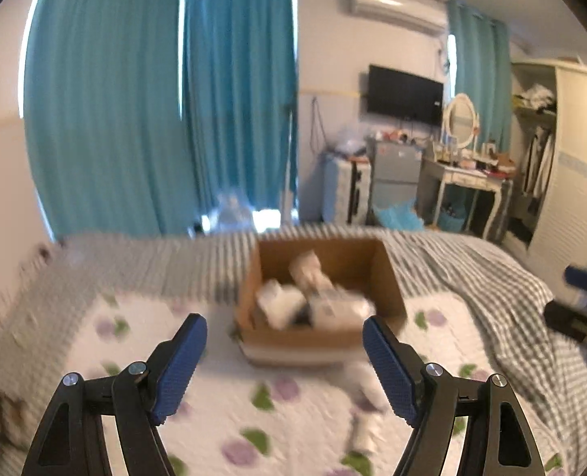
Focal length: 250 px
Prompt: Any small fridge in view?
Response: Yes

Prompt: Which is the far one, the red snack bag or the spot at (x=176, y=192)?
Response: I can't find the red snack bag in this picture.

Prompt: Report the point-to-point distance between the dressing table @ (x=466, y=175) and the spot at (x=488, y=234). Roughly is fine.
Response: About 71cm

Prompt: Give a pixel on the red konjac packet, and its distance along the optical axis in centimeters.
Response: This photo doesn't show any red konjac packet.

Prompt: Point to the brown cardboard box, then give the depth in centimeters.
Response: (x=305, y=339), 28cm

